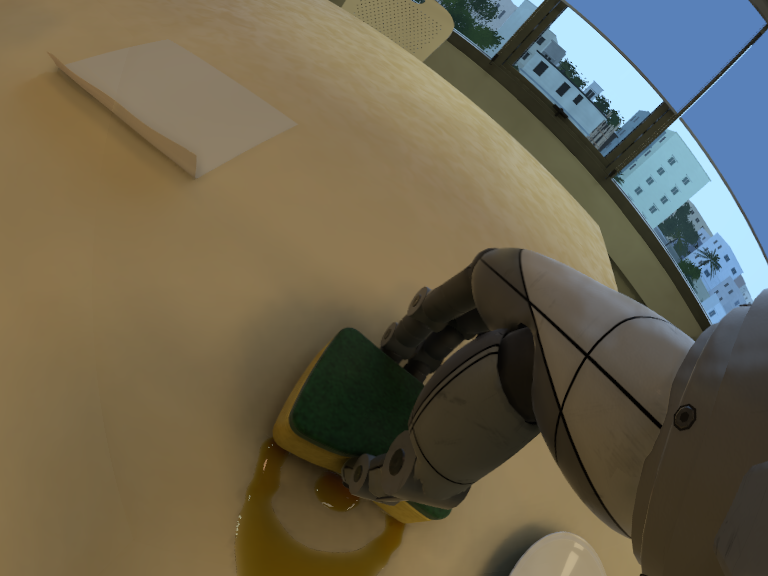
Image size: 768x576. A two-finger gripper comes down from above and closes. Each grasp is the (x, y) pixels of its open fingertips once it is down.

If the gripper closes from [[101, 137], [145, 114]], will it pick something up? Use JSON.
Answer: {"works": true}

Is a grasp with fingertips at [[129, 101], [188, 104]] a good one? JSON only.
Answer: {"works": false, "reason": "misses"}

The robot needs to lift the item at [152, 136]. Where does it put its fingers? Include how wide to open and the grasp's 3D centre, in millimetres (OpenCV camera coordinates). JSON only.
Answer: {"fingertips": [[97, 132], [164, 130]], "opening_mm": 52, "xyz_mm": [-179, -111, 204]}

